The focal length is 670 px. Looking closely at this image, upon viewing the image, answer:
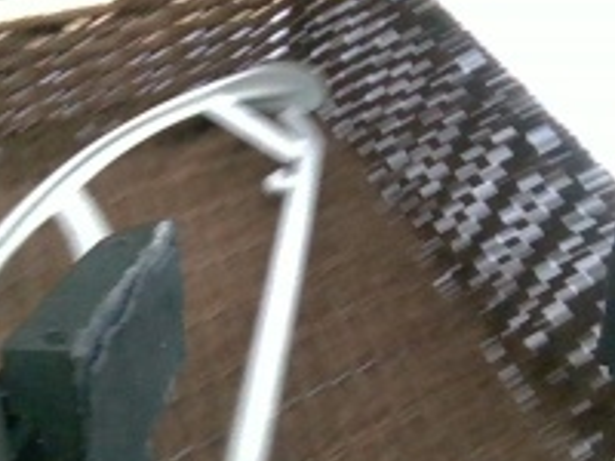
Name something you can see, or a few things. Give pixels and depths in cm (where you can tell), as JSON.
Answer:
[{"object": "brown woven basket", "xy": [484, 164], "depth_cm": 26.1}, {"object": "white hanger", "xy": [278, 302]}]

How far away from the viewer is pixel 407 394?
0.927 feet

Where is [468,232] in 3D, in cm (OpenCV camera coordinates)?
(7.0, 0.1, 28.7)

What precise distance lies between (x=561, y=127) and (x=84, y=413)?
188mm

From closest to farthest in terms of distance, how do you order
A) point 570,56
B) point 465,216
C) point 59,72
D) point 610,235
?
1. point 610,235
2. point 465,216
3. point 59,72
4. point 570,56

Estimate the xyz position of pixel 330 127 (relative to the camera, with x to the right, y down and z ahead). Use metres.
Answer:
(0.013, -0.057, 0.367)

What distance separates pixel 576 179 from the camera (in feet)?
0.709

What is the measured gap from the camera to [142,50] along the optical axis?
339 mm

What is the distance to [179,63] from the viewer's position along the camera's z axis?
354 millimetres

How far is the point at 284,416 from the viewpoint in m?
0.272

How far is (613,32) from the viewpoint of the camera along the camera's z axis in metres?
0.477

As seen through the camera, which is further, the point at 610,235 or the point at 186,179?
the point at 186,179

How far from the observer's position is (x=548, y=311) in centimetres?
25.3

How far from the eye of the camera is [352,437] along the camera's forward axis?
0.269m

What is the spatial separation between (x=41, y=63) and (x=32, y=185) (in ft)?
0.192

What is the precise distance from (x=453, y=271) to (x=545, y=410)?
7.2 cm

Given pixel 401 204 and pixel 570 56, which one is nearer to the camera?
pixel 401 204

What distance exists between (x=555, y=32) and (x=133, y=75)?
30.1cm
